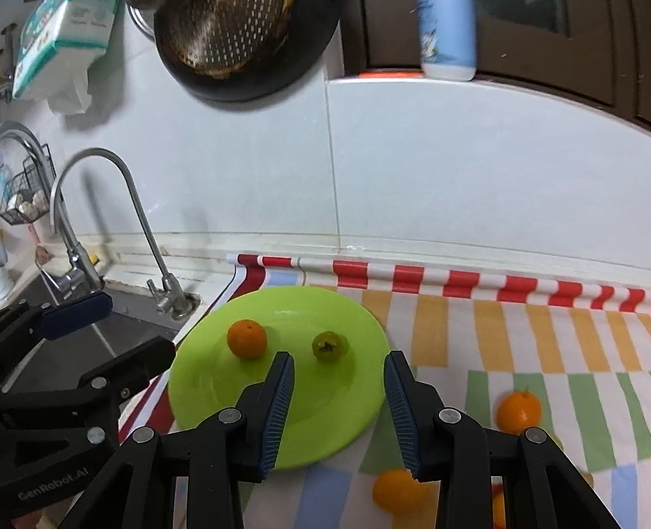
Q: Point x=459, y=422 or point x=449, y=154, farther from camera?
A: point x=449, y=154
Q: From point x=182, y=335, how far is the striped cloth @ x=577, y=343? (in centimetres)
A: 47.5
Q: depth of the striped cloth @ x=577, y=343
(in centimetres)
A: 24.3
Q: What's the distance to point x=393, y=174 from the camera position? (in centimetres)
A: 30.4
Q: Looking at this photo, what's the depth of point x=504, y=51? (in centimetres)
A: 23.6
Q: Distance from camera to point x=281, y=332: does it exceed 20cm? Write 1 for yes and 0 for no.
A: 1
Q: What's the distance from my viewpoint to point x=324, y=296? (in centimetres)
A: 33.9
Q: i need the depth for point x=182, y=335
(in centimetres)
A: 33.2
